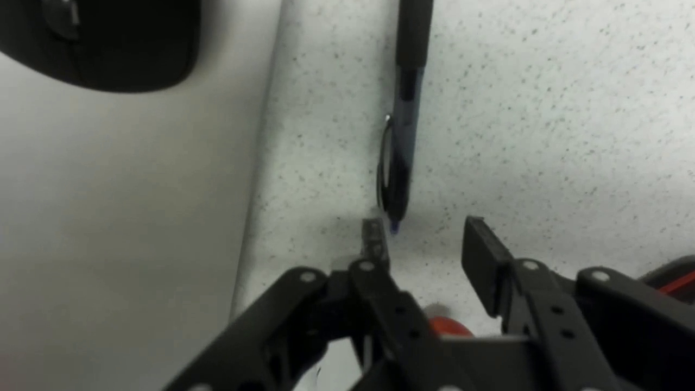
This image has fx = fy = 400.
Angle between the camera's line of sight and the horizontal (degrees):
54°
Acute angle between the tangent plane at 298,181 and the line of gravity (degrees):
90°
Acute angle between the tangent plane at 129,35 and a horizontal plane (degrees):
19°
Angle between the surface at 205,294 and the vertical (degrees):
86°
